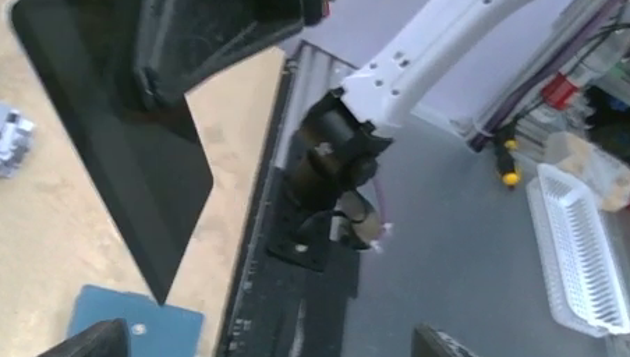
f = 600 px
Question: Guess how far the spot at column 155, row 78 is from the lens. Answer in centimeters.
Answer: Its depth is about 14.8 centimetres.

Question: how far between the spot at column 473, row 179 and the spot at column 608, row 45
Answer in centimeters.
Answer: 28.8 centimetres or so.

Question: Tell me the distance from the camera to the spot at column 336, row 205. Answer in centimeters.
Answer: Roughly 68.3 centimetres.

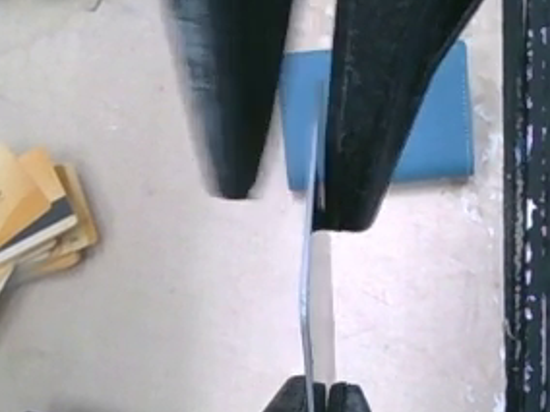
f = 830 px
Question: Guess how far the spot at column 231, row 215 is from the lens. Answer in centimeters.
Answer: Its depth is about 48.4 centimetres.

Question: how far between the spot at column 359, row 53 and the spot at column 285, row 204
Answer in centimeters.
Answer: 37.8 centimetres or so.

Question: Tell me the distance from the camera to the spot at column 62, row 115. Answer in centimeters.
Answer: Roughly 52.5 centimetres.

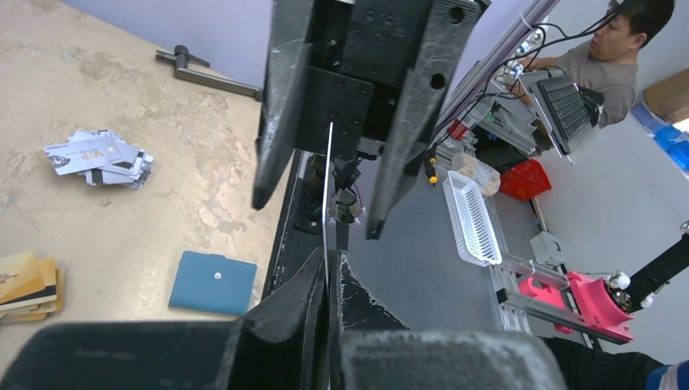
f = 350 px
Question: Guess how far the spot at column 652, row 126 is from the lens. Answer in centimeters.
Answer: Its depth is about 242.1 centimetres.

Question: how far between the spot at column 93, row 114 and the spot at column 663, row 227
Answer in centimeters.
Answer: 280.8 centimetres or so.

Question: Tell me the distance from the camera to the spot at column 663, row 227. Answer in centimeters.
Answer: Roughly 210.0 centimetres.

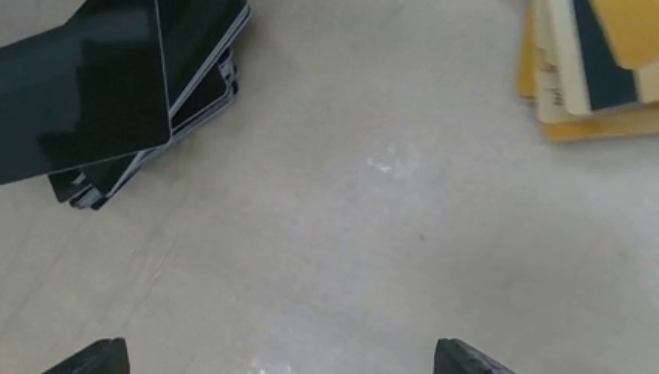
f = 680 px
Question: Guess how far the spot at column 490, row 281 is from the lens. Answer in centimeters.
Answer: Its depth is about 21.8 centimetres.

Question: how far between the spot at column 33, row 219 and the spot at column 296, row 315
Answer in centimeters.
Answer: 13.0 centimetres or so.

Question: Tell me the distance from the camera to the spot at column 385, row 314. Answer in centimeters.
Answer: Roughly 22.9 centimetres.

